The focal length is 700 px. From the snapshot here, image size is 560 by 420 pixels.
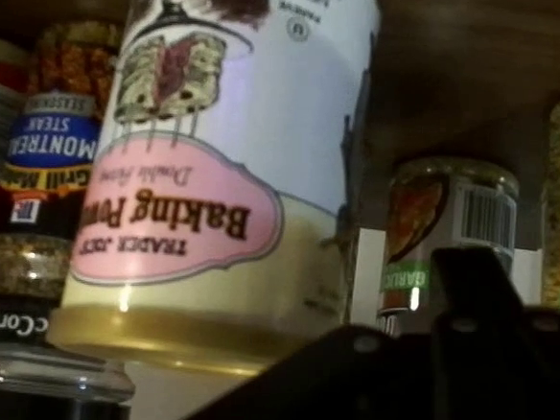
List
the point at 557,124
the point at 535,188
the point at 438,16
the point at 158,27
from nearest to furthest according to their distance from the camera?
the point at 158,27 → the point at 438,16 → the point at 557,124 → the point at 535,188

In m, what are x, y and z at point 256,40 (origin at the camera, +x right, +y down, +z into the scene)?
(-0.005, -0.037, 0.158)

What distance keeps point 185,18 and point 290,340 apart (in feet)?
0.248

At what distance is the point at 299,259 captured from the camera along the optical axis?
0.150 m

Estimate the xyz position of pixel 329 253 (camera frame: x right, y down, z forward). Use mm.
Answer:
(11, 10, 156)

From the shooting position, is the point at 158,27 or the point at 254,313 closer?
the point at 254,313

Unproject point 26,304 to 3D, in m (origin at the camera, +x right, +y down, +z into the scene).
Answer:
(-0.072, 0.027, 0.207)

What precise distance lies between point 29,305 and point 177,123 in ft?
0.282

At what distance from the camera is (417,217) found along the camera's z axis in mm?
281

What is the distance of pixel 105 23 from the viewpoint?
22.4cm

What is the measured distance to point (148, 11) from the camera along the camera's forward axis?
0.170 m

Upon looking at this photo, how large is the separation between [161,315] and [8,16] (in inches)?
5.26

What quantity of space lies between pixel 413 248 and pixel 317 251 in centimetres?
13.3

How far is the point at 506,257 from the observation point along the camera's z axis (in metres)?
0.284

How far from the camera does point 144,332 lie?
0.472ft

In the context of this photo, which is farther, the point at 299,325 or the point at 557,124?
the point at 557,124

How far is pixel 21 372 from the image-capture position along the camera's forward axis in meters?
0.205

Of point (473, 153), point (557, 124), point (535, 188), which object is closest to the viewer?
point (557, 124)

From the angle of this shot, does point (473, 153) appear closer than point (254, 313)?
No

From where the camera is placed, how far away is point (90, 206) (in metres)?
0.162

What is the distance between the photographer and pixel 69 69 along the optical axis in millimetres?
219

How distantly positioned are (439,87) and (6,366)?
0.516 feet
